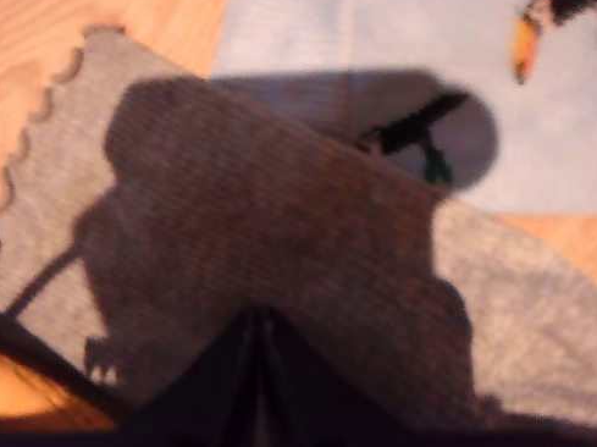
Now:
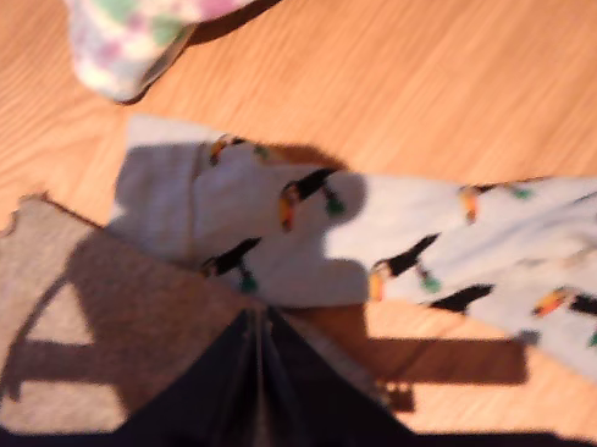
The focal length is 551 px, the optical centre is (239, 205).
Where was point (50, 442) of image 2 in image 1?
on the gripper
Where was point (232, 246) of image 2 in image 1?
[418, 105]
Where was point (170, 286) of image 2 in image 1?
[310, 163]
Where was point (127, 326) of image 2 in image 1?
[240, 221]
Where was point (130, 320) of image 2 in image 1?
[244, 212]
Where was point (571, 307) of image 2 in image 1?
out of view
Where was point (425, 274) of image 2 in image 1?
out of view
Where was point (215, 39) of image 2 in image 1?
out of view
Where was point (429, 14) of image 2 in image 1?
out of view
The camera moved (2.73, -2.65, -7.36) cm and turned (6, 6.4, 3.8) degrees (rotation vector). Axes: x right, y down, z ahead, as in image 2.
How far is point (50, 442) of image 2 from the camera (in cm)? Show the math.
In image 1: it moves with the camera, so can't triangulate
Depth by eye ≈ 5.8 cm
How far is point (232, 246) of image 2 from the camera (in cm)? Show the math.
In image 1: (418, 105)
Lens distortion: small
Corrected for the turn = (418, 105) rotated by (-6, -6.4, -3.8) degrees = (345, 157)
Shift in x = 345 - 232 = 113 px
Pixels from centre = 345 - 239 = 106 px
Depth = (focal length * move right - pixels from centre * move ahead) / shift = (551 * 2.73 - 106 * (-7.36)) / 113 = (1504.23 - (-780.16)) / 113 = 2284.39 / 113 = 20.2 cm
